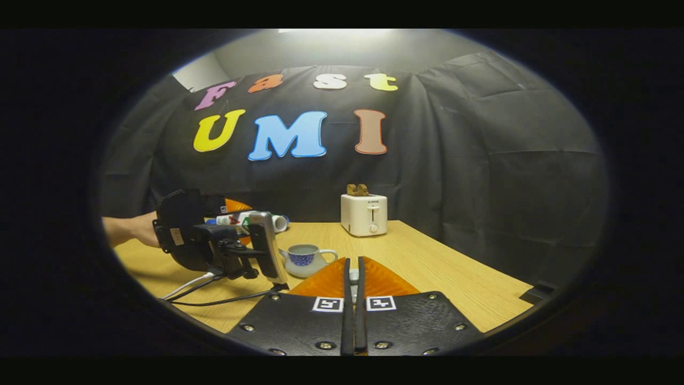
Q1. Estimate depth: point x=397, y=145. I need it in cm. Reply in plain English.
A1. Around 74.7cm.

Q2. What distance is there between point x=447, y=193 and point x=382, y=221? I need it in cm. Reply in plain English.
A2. Looks like 34.9cm.

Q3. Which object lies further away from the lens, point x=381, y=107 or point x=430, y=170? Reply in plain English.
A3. The more distant is point x=381, y=107.

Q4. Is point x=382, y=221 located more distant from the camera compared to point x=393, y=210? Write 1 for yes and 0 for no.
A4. 0

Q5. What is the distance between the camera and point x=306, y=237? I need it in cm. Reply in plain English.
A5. Somewhere near 53.5cm.

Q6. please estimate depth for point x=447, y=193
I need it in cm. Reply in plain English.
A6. Looks like 62.5cm.

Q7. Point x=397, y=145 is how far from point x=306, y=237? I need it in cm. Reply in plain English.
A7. About 60.8cm, straight-line.

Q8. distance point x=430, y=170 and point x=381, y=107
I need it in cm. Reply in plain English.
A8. About 45.5cm.

